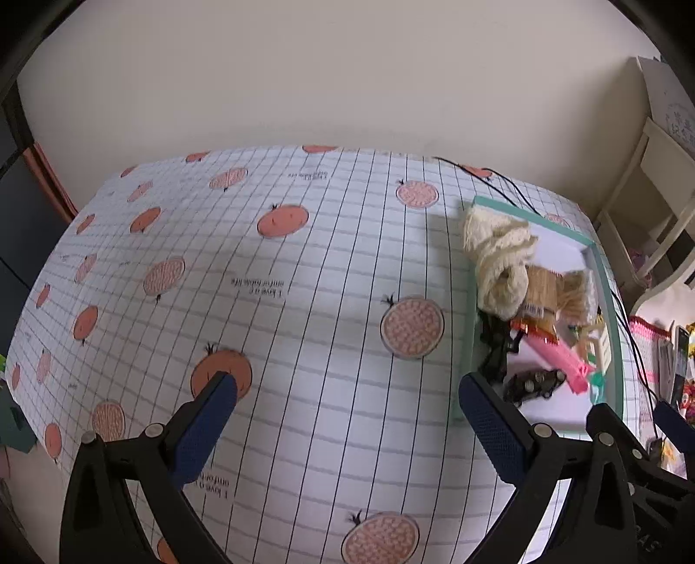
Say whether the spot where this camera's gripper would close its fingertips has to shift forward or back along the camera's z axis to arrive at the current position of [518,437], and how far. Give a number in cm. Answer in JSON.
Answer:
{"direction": "back", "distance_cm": 7.0}

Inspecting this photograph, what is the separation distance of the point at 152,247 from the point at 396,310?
37.3cm

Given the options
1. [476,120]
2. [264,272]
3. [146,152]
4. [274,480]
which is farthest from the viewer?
[146,152]

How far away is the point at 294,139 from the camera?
0.47 m

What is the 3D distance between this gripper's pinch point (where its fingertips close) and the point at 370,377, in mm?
112

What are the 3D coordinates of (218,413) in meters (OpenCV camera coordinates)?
(-0.049, 0.044, 0.086)

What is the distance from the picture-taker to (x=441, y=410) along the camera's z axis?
215 mm

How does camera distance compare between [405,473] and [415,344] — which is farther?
[415,344]

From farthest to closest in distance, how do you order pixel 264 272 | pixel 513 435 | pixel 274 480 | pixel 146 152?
pixel 146 152 → pixel 264 272 → pixel 274 480 → pixel 513 435

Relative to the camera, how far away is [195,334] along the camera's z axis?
0.26 metres

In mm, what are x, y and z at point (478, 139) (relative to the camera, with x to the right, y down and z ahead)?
(249, -299, 393)

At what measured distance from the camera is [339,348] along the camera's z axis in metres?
0.25

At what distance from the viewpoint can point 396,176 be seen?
0.39 meters

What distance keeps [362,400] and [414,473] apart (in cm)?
8.2

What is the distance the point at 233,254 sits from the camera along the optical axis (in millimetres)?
314

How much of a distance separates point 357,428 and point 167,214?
441 mm

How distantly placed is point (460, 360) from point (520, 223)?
0.16 m

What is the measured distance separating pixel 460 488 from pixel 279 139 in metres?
0.63

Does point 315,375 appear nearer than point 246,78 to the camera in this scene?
Yes

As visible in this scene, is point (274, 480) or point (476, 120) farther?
point (476, 120)

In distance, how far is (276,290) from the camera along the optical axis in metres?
0.28

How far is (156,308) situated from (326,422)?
0.25 m

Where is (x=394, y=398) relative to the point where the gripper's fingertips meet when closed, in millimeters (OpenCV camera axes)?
(43, 55, 92)

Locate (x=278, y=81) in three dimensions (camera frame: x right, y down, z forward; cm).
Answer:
(-12.8, -41.0, 37.0)

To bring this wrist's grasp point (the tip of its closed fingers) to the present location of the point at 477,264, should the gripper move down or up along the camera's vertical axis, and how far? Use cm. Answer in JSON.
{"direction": "up", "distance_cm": 6.7}

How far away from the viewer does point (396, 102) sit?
377mm

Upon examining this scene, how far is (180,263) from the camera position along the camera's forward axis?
31.3 cm
